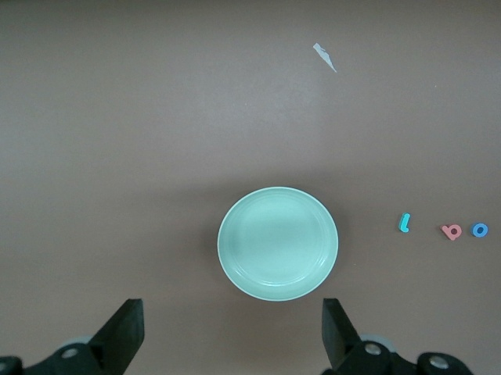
Is the robot's tool lined up with the green plate located at (277, 238), allowing 30 mm of error?
No.
if the hand moves 200 mm straight ahead, does it still fall short of the green plate located at (277, 238)
Yes.
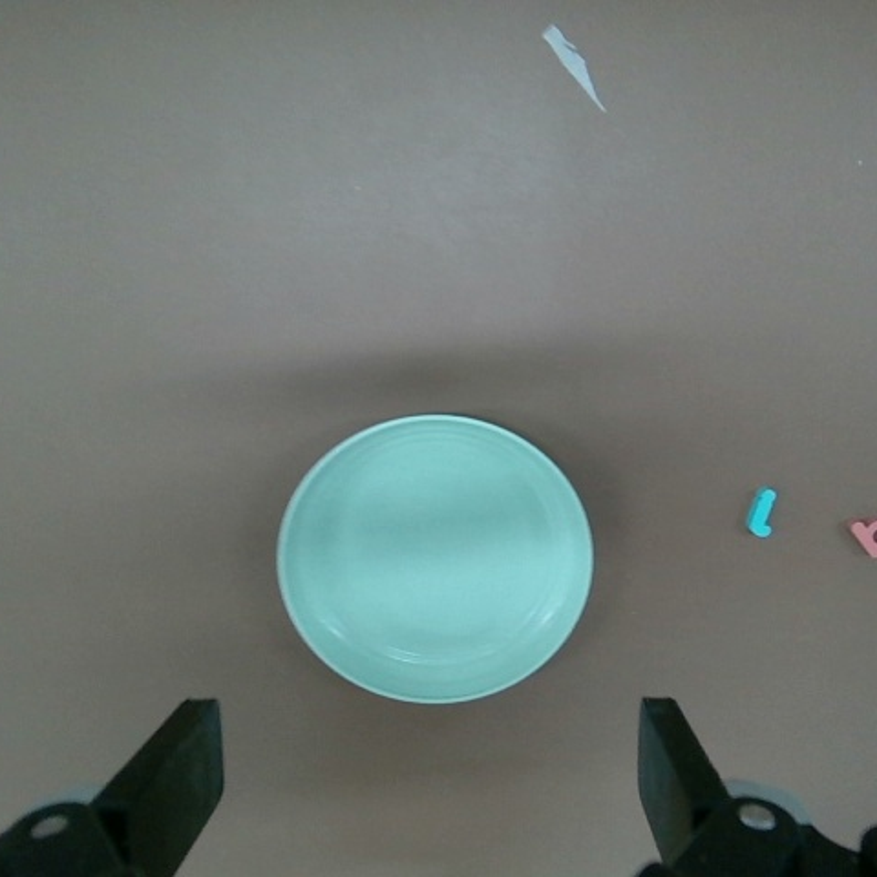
if the hand moves 200 mm straight ahead, does it still fall short of the green plate located at (437, 547)
Yes.
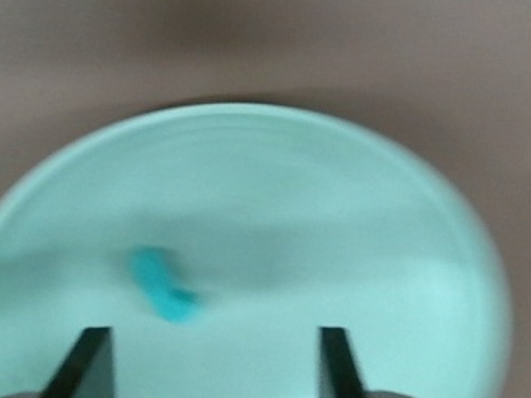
if the hand moves 200 mm straight ahead, does it still fall short of the green plate located at (299, 221)
No.
